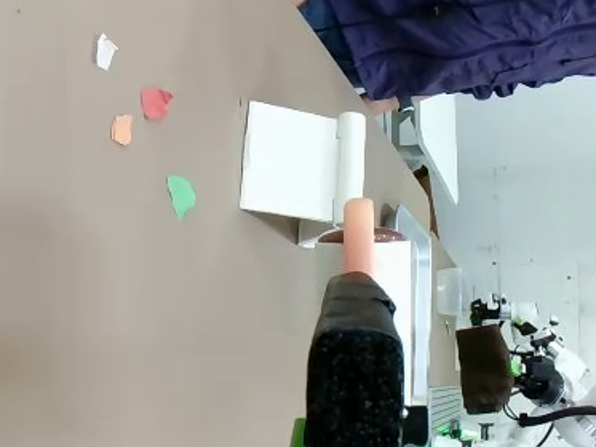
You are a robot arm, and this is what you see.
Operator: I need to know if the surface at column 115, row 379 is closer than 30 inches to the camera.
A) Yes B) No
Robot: A
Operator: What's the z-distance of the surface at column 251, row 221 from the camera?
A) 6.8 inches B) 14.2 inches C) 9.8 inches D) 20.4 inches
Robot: D
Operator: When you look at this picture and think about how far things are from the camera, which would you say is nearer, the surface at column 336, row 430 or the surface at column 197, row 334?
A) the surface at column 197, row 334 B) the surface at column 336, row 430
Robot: B
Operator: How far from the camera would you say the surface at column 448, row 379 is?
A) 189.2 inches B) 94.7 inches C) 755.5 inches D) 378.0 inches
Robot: B
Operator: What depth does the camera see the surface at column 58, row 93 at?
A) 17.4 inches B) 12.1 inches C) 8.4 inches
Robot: B
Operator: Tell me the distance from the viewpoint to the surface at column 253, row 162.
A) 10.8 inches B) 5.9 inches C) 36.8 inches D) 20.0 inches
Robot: D
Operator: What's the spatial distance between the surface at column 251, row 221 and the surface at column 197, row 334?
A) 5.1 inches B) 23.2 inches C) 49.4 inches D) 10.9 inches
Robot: A
